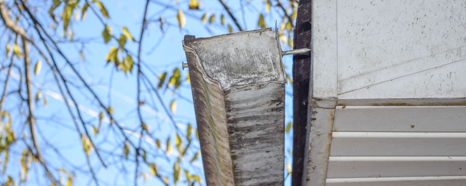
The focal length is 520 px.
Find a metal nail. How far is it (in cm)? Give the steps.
Location: (296, 51)
Opposite edges: (281, 53), (310, 50)
Span in the image = sqrt((310 - 281)**2 + (53 - 50)**2) = 29 px
Actual span ~ 4.1 cm
Depth = focal length * actual span / span in the image = 520 * 4.1 / 29 = 73.5 cm
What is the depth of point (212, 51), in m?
0.699
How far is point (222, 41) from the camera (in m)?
0.707
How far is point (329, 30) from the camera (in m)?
0.688
